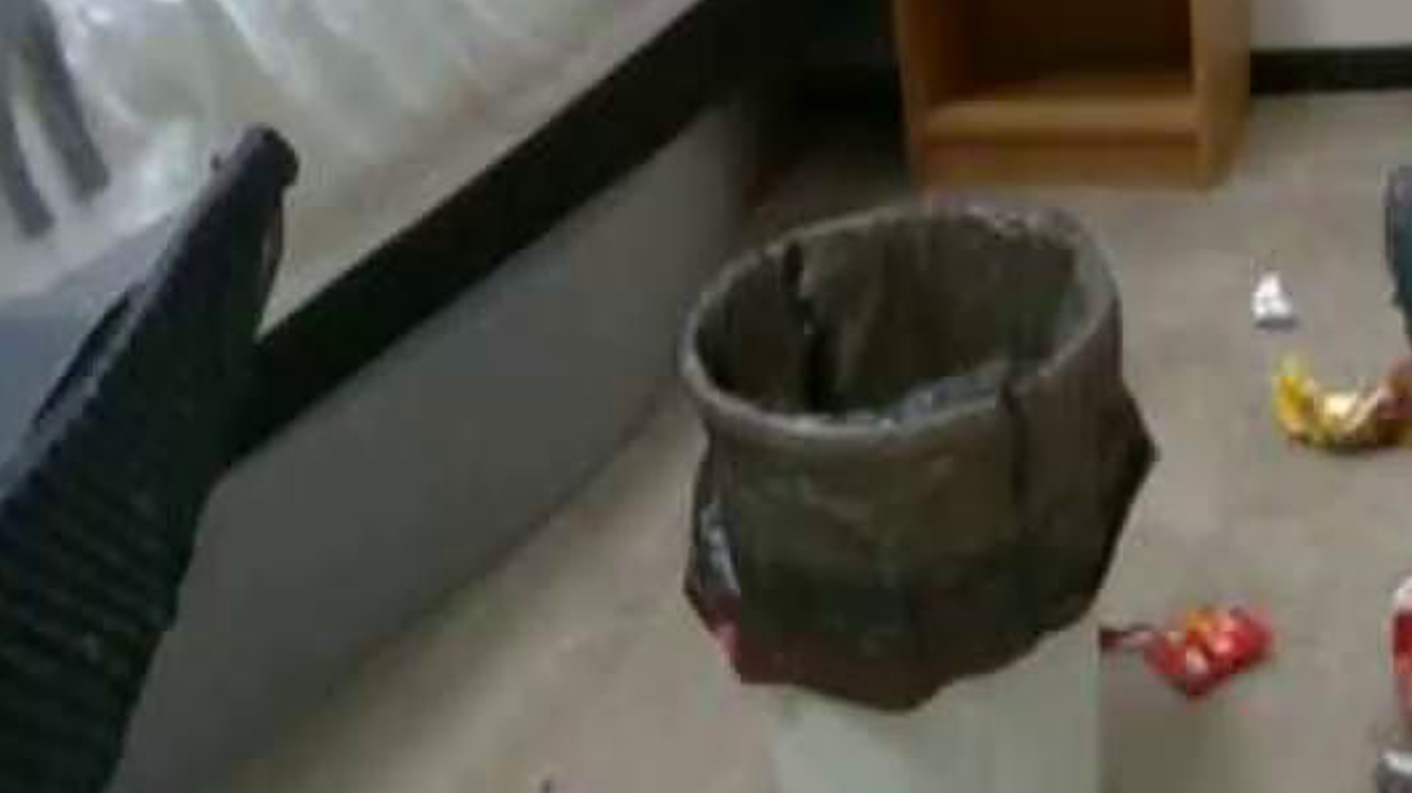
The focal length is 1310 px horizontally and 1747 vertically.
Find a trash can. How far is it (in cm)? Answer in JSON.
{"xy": [930, 457], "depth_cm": 62.8}
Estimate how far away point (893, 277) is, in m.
0.864
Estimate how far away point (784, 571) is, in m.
0.689
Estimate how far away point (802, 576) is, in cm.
68.1
